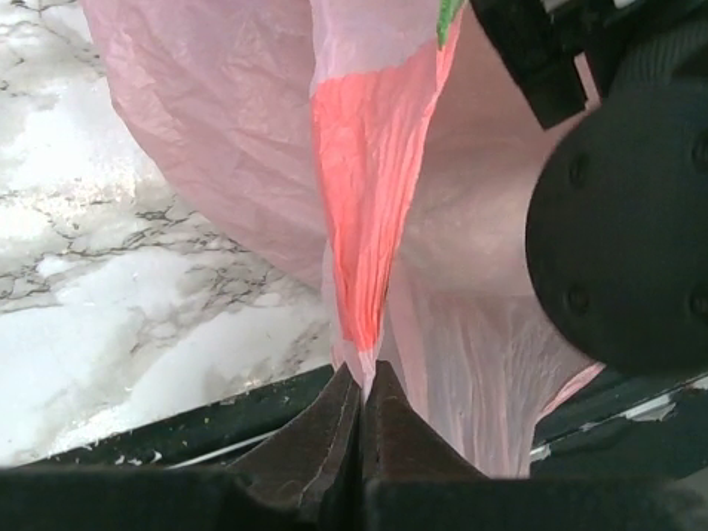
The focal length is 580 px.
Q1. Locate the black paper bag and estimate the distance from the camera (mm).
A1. The camera can't see the black paper bag from here.

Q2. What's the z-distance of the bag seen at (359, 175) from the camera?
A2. Approx. 138 mm

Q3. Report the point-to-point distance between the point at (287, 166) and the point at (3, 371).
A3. Approx. 169 mm

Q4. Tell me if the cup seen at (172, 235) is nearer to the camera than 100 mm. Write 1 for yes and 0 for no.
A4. I can't see the cup here.

